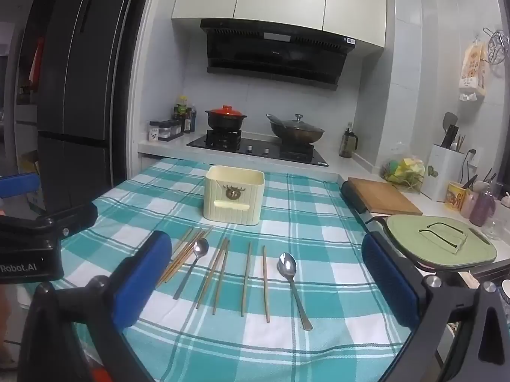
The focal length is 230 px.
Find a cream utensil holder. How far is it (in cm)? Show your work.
Location: (233, 191)
Edge pixels: (204, 191), (262, 199)
Size in pixels = √((262 - 204)² + (199 - 191)²) = 59 px
True size ≈ 15.6 cm
Distance from the camera = focal length · true size / size in pixels = 230 · 15.6 / 59 = 60.8 cm
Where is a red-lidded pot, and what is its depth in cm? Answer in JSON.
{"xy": [224, 119], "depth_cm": 126.6}
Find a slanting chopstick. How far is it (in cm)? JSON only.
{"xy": [249, 241], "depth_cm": 55.1}
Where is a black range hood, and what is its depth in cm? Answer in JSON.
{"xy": [241, 47], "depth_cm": 129.9}
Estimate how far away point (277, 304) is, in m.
0.364
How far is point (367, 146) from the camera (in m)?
1.272
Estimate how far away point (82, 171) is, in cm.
106.5
